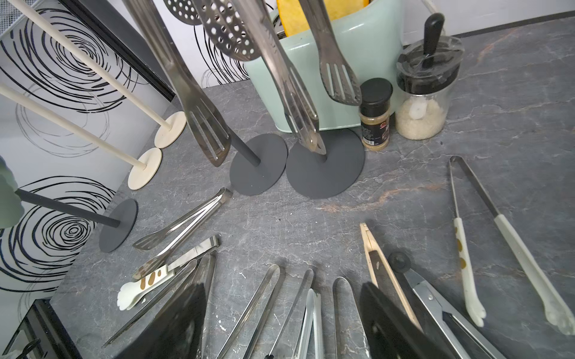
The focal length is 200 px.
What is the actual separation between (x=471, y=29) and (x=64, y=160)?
1033mm

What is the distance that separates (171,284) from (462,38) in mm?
667

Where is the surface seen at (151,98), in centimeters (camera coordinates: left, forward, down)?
(50.4, 77.7, -28.9)

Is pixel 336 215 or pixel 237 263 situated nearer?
pixel 336 215

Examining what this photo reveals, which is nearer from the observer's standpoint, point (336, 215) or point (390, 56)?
point (390, 56)

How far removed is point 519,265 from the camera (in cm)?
20.4

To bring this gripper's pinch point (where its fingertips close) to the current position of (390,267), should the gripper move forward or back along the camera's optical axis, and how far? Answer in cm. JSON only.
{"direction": "forward", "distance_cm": 14.4}

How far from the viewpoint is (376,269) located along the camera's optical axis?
0.25 meters

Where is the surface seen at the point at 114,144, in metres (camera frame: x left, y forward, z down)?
(0.577, 0.692, -0.108)

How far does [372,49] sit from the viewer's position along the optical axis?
0.24 meters

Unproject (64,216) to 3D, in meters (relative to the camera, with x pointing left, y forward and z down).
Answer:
(0.654, 0.604, 0.106)

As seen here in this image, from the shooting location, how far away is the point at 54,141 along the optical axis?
1.894ft

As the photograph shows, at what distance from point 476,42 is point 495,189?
0.25 metres

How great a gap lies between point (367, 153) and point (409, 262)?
0.16 meters

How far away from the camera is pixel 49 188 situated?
0.58 meters

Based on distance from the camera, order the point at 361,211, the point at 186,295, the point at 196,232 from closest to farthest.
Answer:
the point at 186,295 → the point at 361,211 → the point at 196,232

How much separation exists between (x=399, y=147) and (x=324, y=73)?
0.18 meters

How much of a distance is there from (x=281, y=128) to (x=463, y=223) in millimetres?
308

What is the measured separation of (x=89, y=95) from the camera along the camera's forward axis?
2.073ft

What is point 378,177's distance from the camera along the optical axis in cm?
30.4

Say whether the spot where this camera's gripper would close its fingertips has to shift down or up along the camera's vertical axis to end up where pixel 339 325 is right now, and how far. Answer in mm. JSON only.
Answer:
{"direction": "down", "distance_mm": 116}

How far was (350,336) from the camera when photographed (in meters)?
0.23

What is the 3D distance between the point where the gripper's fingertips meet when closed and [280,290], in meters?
0.22

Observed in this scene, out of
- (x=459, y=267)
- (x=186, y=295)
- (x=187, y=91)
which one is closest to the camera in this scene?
(x=186, y=295)

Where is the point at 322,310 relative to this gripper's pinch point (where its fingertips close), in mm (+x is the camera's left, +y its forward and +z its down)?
(-53, 164, 107)

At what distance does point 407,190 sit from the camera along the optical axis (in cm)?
27.9

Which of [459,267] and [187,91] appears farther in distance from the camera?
[459,267]
